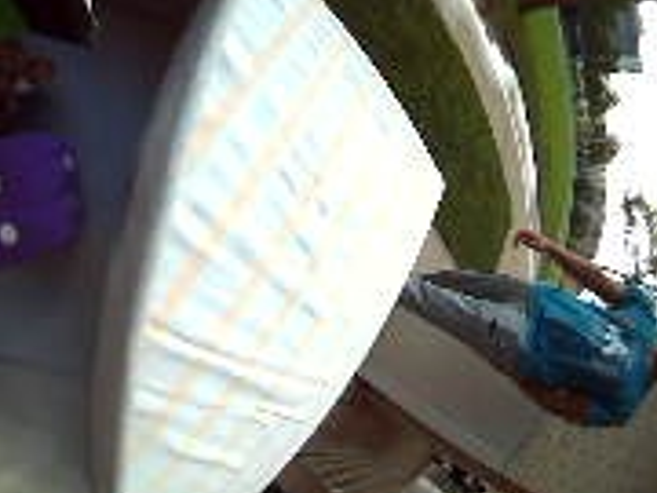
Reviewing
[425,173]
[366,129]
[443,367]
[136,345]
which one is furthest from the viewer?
[443,367]

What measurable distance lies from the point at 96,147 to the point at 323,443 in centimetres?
249.1

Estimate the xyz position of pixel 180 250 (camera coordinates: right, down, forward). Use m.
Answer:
(-0.129, 0.007, 0.222)

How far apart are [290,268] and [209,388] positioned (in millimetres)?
169

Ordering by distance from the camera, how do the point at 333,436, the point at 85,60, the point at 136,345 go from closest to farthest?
the point at 136,345
the point at 85,60
the point at 333,436

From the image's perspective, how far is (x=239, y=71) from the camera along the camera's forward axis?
21.1cm

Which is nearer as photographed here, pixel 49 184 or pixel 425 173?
pixel 49 184

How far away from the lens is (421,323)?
181.8 centimetres

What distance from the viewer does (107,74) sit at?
0.430 feet

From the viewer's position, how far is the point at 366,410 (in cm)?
226.5

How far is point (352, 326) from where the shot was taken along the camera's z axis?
0.43 metres

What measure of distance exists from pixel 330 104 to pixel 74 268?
30.6 centimetres

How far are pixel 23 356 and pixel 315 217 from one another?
1.072ft

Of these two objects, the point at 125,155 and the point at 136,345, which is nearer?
the point at 136,345

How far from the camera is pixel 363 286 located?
41.9 centimetres

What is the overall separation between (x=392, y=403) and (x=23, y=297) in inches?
83.94

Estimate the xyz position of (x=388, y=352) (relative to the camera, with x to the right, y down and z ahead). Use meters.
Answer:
(0.421, 0.708, 1.863)

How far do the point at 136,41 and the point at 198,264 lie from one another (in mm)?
203

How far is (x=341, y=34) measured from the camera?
11.05 inches

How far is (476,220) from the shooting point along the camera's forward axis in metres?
2.60

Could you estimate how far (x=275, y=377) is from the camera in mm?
349

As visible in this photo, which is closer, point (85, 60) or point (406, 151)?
point (85, 60)

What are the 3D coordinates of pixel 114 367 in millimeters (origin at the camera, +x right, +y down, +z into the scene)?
(-76, 50, 81)
